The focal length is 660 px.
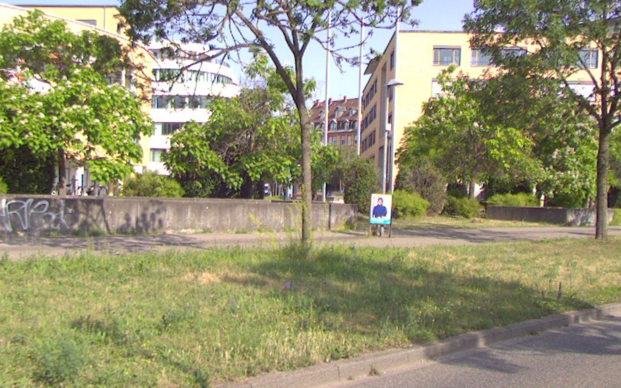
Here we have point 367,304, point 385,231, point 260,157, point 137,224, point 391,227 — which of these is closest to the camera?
point 367,304

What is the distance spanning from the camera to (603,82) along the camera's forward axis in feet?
67.4

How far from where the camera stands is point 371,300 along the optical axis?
864cm

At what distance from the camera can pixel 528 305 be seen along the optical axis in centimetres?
901

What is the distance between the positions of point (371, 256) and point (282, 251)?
1956 mm

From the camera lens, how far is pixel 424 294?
368 inches

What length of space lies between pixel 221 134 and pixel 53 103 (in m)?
7.84

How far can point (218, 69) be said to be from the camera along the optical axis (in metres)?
12.0

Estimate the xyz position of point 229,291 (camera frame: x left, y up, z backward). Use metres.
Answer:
(1.06, -1.23, -8.53)

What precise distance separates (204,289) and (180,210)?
30.5ft

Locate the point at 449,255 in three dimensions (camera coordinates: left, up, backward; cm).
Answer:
(-299, -127, -1452)

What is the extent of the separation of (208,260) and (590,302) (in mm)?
5693

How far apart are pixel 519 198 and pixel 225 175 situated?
22317 mm

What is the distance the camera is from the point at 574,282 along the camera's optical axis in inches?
451

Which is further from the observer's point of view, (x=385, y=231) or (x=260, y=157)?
(x=260, y=157)

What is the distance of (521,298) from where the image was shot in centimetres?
943

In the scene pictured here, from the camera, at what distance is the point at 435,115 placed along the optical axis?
36279 millimetres

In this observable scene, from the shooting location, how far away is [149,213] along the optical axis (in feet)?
54.8

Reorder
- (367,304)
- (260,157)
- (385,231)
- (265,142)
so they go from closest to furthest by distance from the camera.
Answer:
(367,304), (385,231), (260,157), (265,142)

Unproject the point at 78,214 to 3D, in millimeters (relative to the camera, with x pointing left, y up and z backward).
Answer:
(5582, -468, -15308)

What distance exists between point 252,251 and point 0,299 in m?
5.16

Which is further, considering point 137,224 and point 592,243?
point 592,243

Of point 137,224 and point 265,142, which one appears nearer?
point 137,224
